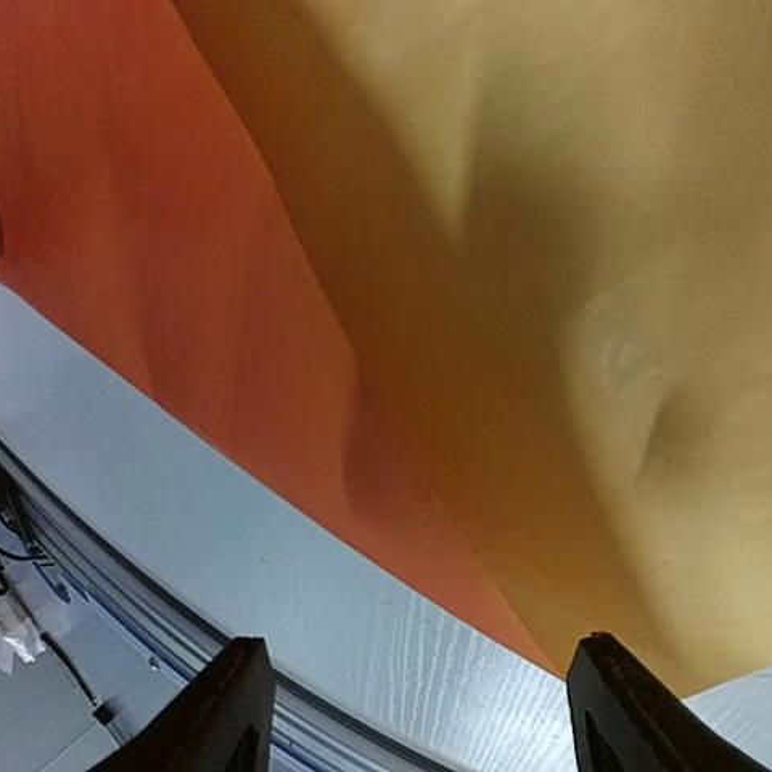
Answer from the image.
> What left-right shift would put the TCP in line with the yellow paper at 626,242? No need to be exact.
4 cm to the right
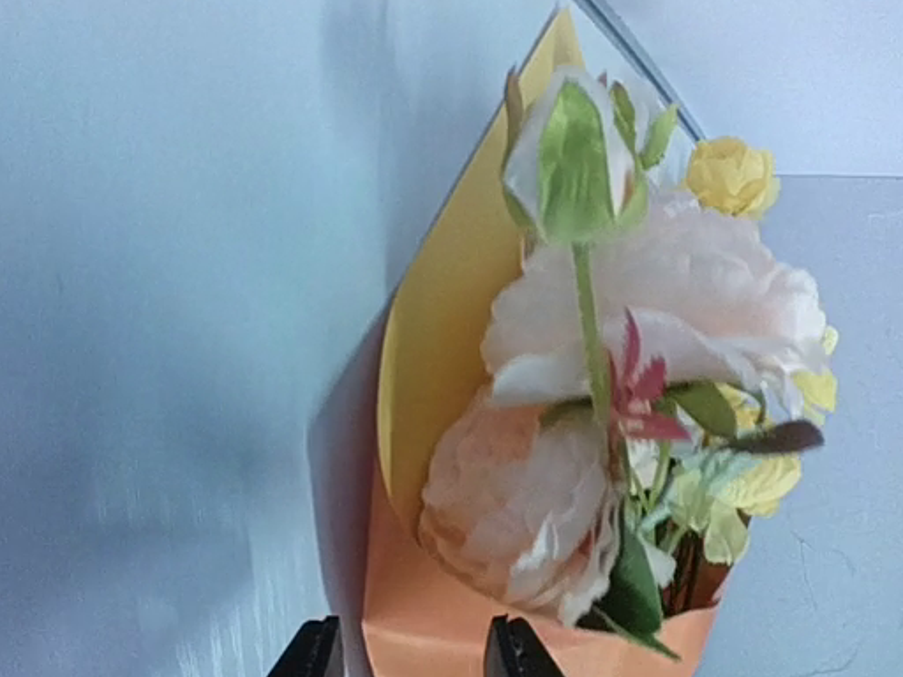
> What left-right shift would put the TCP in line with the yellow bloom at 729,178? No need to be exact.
13 cm to the right
